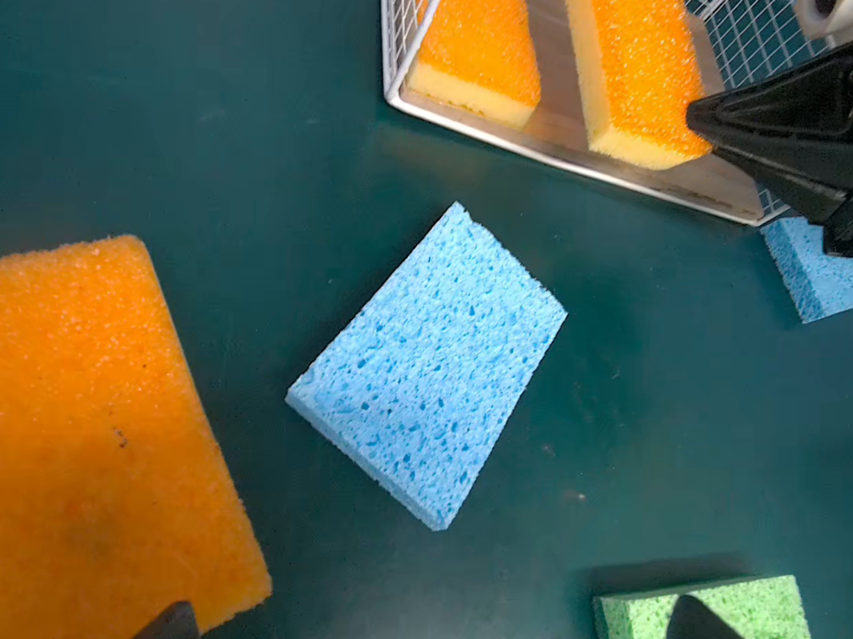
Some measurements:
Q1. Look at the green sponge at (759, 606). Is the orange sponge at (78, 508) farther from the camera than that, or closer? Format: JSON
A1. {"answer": "closer"}

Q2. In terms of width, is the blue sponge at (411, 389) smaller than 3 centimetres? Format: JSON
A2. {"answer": false}

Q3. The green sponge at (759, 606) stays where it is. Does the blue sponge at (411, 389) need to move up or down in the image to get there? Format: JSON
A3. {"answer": "down"}

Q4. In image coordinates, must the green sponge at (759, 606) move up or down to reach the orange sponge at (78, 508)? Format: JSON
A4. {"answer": "up"}

